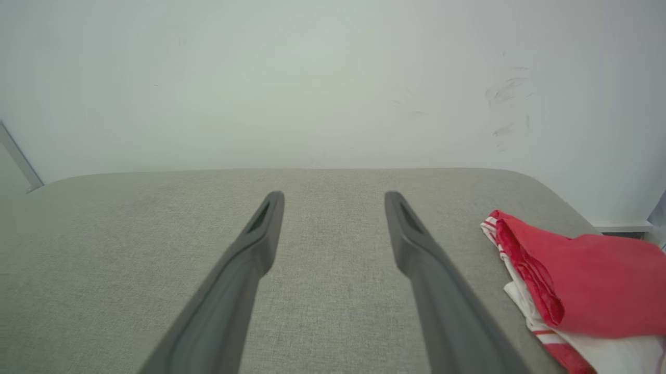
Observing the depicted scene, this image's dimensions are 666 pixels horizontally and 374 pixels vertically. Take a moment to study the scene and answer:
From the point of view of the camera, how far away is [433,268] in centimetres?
7.1

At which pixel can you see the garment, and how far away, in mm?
(577,280), 213 mm

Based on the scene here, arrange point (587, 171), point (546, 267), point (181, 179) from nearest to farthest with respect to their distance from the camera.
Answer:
point (546, 267), point (181, 179), point (587, 171)

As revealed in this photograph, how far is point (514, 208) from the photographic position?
0.38 meters

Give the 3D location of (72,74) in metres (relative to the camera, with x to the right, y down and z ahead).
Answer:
(-0.694, -0.293, 0.643)

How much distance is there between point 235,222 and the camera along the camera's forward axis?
367 mm

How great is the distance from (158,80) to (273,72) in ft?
1.00

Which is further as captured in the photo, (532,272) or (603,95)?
(603,95)

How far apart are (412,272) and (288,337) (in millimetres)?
197

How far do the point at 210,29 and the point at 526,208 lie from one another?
70.9cm

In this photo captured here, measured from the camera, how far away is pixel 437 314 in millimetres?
61

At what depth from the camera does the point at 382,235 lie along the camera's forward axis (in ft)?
1.08

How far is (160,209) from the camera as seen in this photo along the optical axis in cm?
41.1

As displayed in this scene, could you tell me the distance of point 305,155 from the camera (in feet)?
2.26

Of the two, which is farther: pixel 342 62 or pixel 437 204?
pixel 342 62

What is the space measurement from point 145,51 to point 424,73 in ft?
2.17

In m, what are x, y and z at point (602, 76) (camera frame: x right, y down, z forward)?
(0.594, -0.235, 0.523)

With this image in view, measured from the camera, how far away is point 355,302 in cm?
25.2
